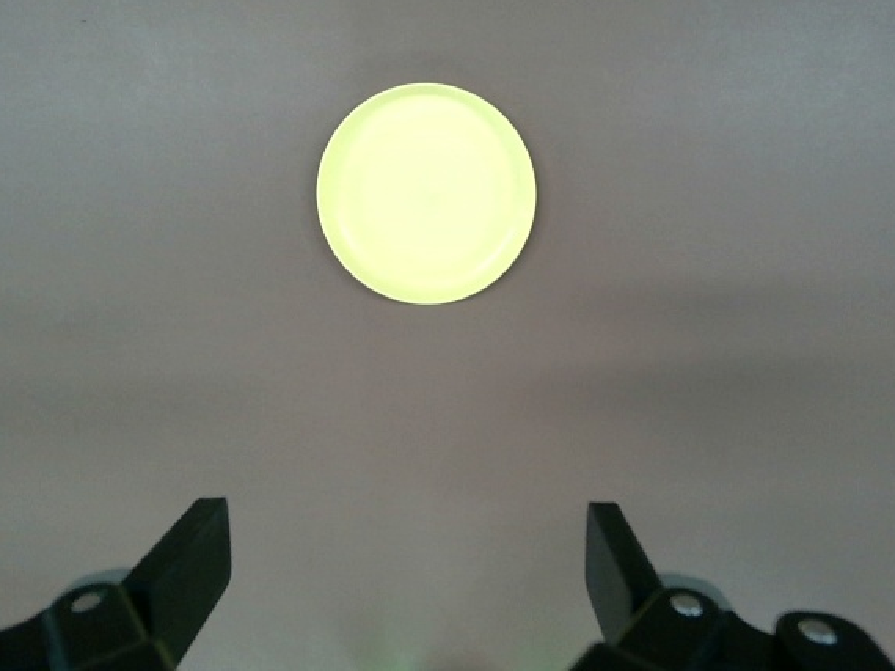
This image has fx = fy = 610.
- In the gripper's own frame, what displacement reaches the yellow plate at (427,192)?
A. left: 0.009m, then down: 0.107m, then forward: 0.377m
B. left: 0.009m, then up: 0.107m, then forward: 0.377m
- B
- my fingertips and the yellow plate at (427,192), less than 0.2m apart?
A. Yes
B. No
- B
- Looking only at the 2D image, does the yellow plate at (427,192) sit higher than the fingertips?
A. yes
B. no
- A
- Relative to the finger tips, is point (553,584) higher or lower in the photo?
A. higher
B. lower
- B
